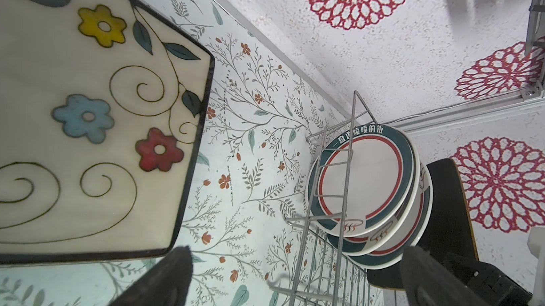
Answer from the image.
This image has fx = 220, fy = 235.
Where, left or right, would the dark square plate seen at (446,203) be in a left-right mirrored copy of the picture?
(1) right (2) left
2

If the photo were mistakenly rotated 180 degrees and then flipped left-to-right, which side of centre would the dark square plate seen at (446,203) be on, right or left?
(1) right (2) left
1

